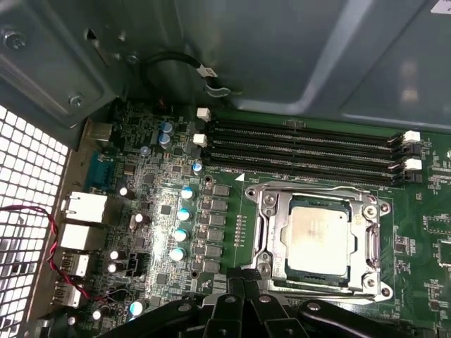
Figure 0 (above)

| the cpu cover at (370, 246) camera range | 18.4 centimeters |
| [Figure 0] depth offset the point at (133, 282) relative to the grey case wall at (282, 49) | 3.2 centimeters |
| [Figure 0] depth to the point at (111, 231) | 19.4 centimeters |
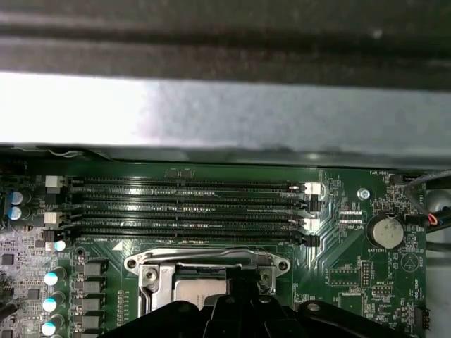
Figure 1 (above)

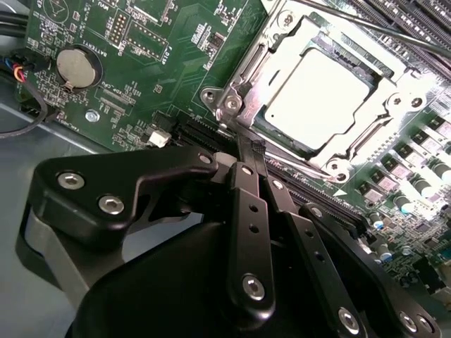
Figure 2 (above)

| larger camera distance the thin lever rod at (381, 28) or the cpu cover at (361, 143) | The cpu cover |
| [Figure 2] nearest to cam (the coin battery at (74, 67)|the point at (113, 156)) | The point at (113, 156) |
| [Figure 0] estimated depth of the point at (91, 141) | 18.9 centimeters |
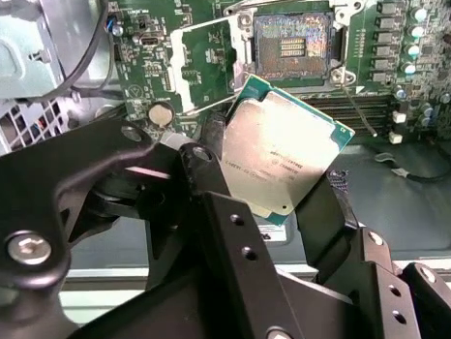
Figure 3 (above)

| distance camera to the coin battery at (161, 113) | 33.3 centimeters |
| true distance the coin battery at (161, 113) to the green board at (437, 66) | 23.0 centimeters |
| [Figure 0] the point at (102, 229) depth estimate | 18.5 centimeters |
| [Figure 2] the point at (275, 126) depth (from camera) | 14.9 centimeters |
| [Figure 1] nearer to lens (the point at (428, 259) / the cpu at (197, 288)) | The cpu at (197, 288) |
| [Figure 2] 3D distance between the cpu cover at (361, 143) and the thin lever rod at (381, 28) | 5.8 centimeters |
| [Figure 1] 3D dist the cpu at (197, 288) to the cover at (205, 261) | 1.6 centimeters |
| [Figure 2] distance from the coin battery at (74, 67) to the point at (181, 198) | 9.5 centimeters |
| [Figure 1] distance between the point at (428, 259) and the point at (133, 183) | 21.1 centimeters |
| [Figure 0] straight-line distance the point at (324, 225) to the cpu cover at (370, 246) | 3.3 centimeters |
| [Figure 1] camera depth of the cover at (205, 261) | 17.1 centimeters |
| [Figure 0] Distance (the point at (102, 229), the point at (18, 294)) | 5.5 centimeters |
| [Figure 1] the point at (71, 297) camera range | 16.9 centimeters |
